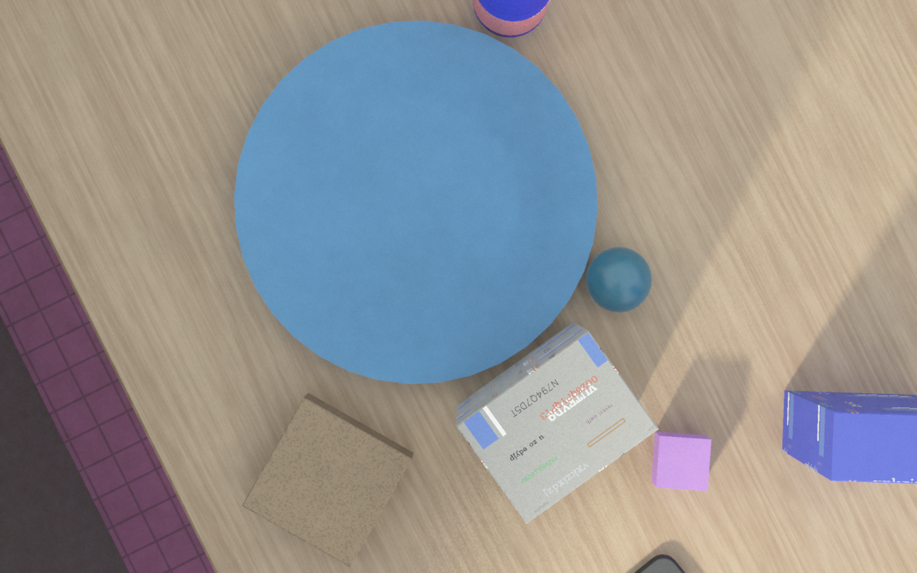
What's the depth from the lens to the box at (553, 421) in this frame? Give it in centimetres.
118 cm

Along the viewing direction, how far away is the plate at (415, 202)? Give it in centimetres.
134 cm

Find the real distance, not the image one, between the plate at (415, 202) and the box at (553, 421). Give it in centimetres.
22 cm

